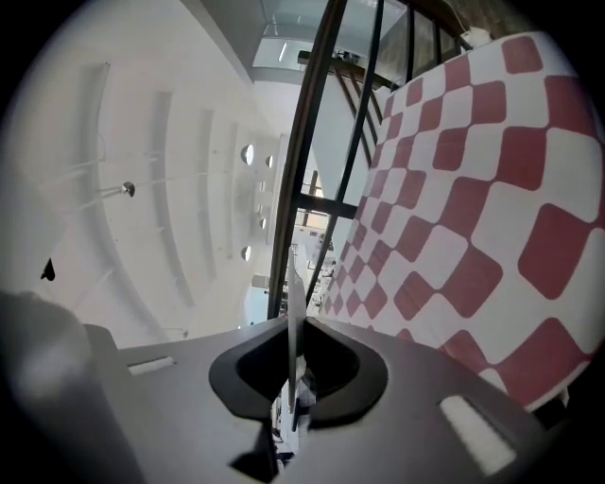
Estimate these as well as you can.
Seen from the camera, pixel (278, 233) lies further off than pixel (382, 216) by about 259 mm.
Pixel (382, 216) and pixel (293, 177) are 337 mm apart.
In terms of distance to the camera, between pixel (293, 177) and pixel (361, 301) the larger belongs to pixel (293, 177).
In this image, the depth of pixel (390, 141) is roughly 316 mm.
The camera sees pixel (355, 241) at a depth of 474 mm.
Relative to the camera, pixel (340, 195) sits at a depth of 554 mm.
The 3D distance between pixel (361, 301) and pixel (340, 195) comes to 403 mm.
